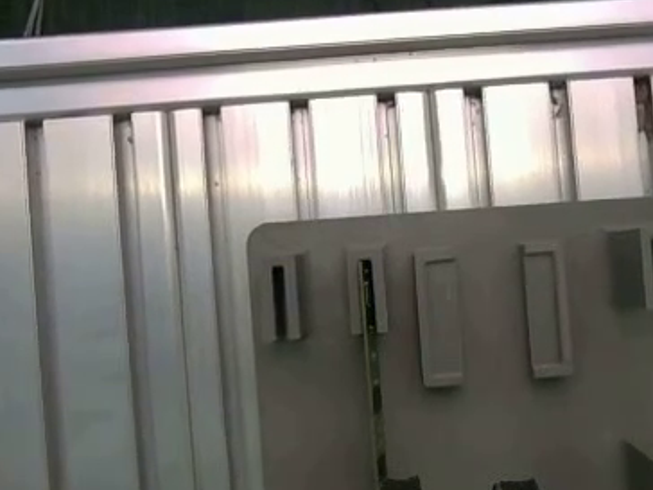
**Question:** Say the depth of the point at 307,455. Round it.
**Answer:** 0.31 meters

**Question:** what depth is the grey holder plate at pixel 596,410 at
Round it.
**Answer:** 0.30 meters

**Question:** Where along the depth axis is the point at 314,376, counting from the camera? Round it.
**Answer:** 0.32 meters

**Question:** what is distance of the point at 302,108 to the camera
Round it.
**Answer:** 0.33 meters

**Question:** Find the distance between the grey holder plate at pixel 596,410 and the point at 302,108. Round it.
**Answer:** 0.19 meters

